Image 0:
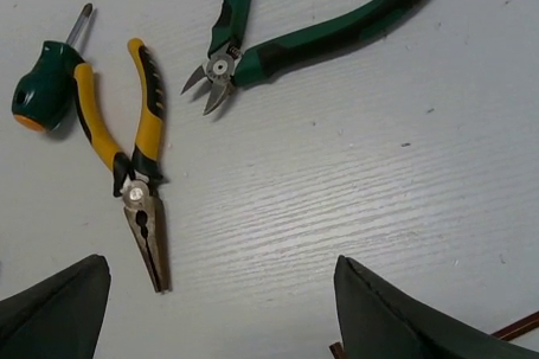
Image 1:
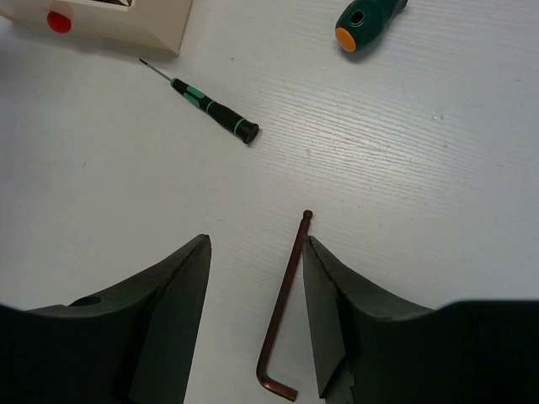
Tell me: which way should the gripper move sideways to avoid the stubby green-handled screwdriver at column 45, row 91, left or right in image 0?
right

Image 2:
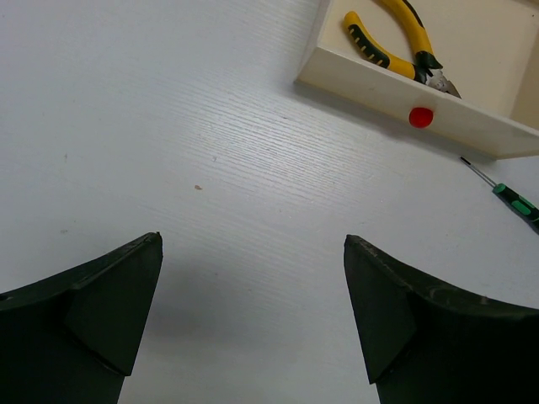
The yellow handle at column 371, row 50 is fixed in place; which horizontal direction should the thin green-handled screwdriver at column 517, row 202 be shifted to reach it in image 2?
left

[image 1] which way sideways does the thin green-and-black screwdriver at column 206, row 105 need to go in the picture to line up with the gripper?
right

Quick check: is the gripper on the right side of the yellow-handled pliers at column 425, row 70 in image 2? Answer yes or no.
No.

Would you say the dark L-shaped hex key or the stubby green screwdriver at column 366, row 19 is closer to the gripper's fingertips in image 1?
dark L-shaped hex key

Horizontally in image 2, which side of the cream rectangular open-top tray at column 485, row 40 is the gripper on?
left

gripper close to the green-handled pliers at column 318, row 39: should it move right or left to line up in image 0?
right

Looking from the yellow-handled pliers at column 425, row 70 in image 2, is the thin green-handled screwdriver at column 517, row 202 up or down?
down

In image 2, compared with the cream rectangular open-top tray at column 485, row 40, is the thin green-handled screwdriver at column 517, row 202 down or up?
down

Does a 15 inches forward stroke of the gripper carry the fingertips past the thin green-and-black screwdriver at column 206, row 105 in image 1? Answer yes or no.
Yes.

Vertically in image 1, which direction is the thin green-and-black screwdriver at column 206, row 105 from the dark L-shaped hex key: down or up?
up

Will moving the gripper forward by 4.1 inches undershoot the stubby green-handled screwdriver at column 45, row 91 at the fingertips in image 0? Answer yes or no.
Yes.

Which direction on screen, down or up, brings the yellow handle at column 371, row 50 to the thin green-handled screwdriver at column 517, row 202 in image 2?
down

